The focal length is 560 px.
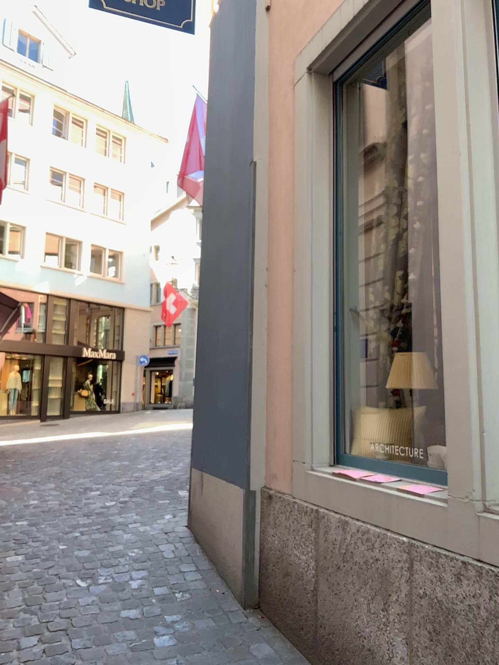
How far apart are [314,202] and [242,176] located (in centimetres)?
78

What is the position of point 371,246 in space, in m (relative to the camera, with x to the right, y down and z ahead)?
(0.64, -0.44, 2.98)

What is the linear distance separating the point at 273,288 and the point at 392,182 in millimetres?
847

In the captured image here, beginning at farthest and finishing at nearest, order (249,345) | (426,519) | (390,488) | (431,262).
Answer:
(249,345)
(431,262)
(390,488)
(426,519)

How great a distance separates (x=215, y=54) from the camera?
4090mm

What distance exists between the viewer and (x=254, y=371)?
3.09 meters

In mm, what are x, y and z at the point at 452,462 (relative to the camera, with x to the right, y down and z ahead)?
(640, 418, 1782)

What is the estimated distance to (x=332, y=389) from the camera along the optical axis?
2701 millimetres

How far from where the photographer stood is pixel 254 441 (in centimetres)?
305

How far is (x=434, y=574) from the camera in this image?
180 centimetres

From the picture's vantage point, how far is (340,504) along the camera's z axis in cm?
235

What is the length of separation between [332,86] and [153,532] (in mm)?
3061

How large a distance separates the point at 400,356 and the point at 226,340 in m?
1.32

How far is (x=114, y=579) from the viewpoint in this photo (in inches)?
125

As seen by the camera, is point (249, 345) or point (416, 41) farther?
point (249, 345)

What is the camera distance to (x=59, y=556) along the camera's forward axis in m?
3.48

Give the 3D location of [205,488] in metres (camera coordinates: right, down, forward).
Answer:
(-0.29, 1.01, 3.59)

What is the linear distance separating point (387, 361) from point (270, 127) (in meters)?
1.48

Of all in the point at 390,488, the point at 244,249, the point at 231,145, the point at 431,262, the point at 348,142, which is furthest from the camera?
the point at 231,145

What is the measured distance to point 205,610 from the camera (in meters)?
2.88

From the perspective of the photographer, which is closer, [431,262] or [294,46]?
[431,262]

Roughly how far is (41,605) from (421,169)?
2.92 meters
